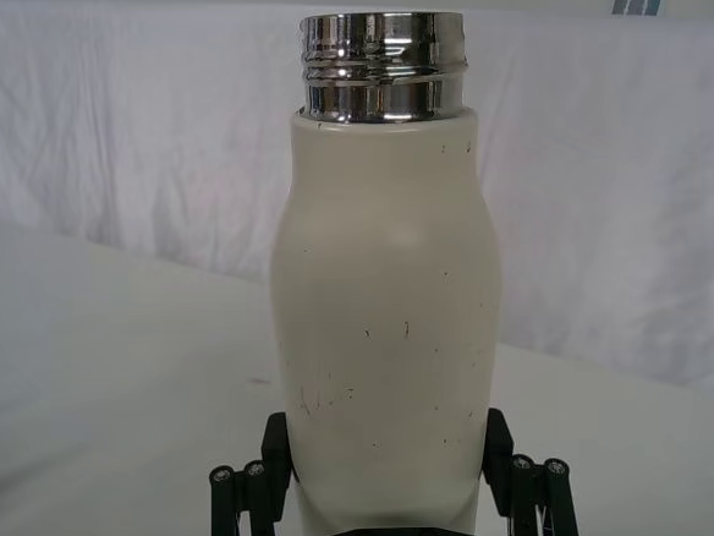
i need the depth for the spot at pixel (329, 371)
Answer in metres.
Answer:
0.12 m
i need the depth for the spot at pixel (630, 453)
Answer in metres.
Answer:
0.35 m
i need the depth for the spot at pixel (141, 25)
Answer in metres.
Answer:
0.60 m
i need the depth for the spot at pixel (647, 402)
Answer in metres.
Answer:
0.41 m
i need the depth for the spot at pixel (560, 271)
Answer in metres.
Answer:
0.50 m
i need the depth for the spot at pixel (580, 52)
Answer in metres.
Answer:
0.43 m
